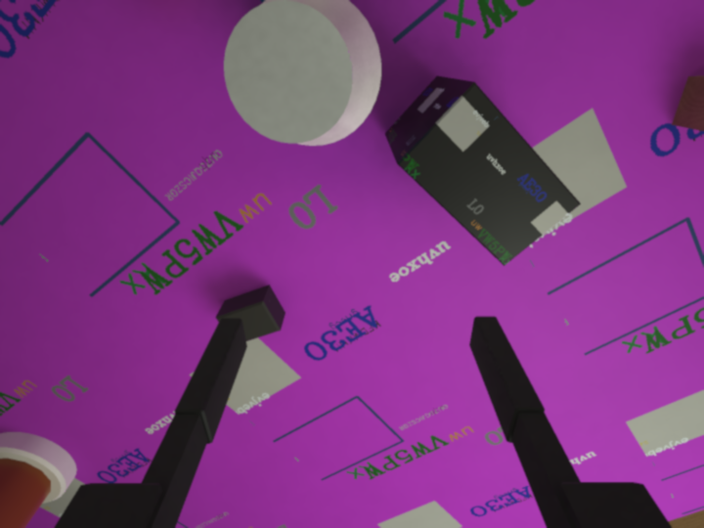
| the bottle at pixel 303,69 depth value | 4 inches |
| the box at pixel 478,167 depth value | 7 inches |
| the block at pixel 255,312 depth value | 11 inches |
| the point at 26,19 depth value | 9 inches |
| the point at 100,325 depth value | 13 inches |
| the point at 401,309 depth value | 12 inches |
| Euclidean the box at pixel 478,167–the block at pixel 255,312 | 7 inches |
